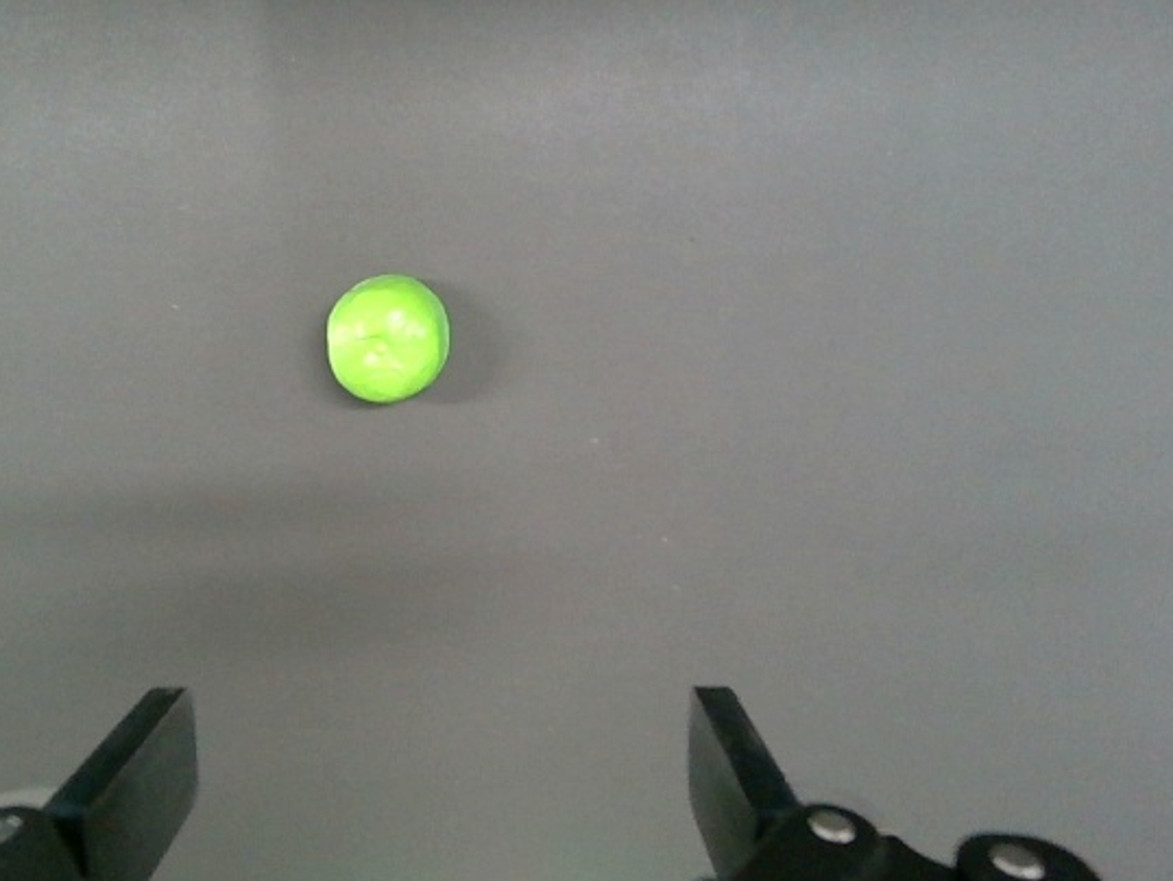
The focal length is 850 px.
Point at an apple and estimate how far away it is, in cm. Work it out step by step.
Location: (389, 336)
Edge pixels: (388, 275), (388, 402)
Apparent span = 402 - 275 = 127 px
True span ~ 7.5 cm
Distance = focal length * true span / apparent span = 850 * 7.5 / 127 = 50.2 cm
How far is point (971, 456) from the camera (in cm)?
57.7
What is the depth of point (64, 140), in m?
0.528
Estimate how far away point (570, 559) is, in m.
0.592
